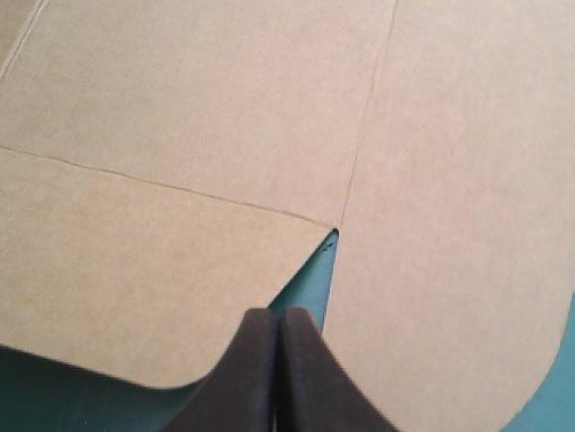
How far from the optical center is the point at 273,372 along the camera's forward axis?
3.79 inches

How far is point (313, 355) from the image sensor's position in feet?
0.318

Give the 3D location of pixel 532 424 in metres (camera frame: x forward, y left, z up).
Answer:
(0.210, -0.088, -0.075)

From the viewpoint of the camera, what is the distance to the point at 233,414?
79 millimetres

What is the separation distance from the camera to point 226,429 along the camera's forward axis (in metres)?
0.075

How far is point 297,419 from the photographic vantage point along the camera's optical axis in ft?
0.260

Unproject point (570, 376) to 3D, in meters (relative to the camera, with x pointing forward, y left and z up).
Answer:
(0.217, -0.105, -0.059)

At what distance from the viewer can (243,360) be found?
3.72 inches

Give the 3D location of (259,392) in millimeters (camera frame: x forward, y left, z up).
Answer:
(86, 4, -26)

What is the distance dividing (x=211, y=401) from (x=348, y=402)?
2.0cm

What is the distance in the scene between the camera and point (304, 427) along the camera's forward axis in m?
0.077

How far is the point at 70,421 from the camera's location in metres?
0.219

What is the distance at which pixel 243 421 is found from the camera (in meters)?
0.077
